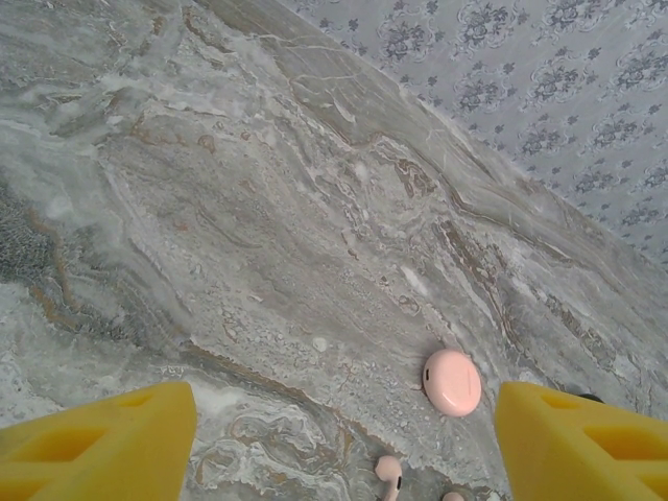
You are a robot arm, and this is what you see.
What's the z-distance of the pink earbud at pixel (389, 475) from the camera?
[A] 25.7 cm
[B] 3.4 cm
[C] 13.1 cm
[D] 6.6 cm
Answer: [A] 25.7 cm
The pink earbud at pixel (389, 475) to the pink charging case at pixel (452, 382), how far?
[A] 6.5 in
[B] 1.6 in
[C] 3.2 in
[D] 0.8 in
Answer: [C] 3.2 in
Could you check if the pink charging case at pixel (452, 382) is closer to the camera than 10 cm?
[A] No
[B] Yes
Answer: [A] No
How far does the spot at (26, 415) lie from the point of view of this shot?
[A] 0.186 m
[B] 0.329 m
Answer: [A] 0.186 m
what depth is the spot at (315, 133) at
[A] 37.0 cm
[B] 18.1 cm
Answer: [A] 37.0 cm
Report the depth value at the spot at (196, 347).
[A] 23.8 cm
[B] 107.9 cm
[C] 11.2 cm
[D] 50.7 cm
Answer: [A] 23.8 cm
